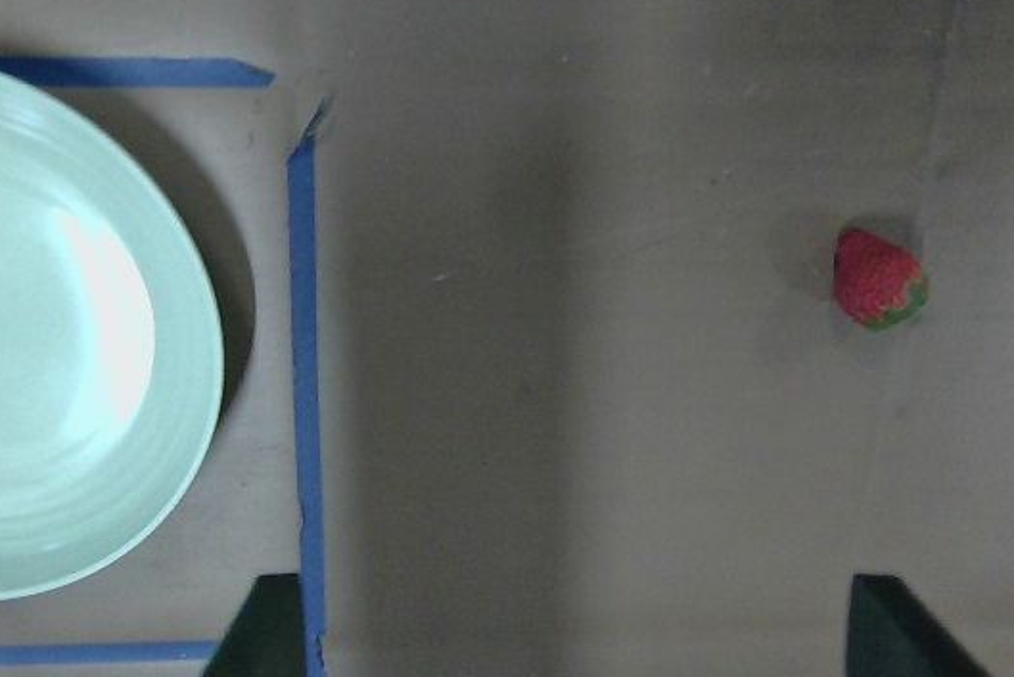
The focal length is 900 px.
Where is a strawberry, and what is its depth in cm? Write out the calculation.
Location: (880, 279)
Opposite edges: (834, 262), (921, 306)
Apparent size = sqrt((921 - 834)^2 + (306 - 262)^2) = 97 px
Actual size ≈ 3.5 cm
Distance from the camera = focal length * actual size / apparent size = 900 * 3.5 / 97 = 32.5 cm
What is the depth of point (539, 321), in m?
0.35
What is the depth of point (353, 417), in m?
0.36
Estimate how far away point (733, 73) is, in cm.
32.8
